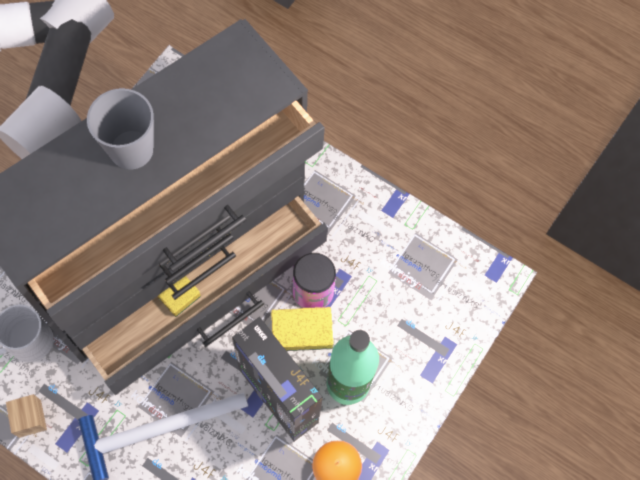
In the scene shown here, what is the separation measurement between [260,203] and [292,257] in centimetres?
13.3

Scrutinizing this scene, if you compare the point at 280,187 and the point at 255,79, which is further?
the point at 280,187

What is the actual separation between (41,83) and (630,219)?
1.575 metres

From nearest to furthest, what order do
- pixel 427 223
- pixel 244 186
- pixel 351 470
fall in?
1. pixel 244 186
2. pixel 351 470
3. pixel 427 223

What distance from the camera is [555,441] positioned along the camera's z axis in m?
2.587

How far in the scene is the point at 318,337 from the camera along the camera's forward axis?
1665mm

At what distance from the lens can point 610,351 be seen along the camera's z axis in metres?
2.680

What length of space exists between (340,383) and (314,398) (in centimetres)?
10.0

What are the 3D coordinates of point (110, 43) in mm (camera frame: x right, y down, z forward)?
(-655, -615, 2985)

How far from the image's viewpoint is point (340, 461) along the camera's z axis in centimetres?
154.8

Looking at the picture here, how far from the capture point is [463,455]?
8.420 ft

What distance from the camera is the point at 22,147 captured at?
1.450 metres

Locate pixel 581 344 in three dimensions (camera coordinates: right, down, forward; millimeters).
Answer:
(736, 294, 2685)

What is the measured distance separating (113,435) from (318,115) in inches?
60.21

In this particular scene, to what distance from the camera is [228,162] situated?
1.429 m

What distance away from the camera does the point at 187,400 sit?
1652 millimetres

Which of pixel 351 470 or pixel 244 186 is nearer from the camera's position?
pixel 244 186
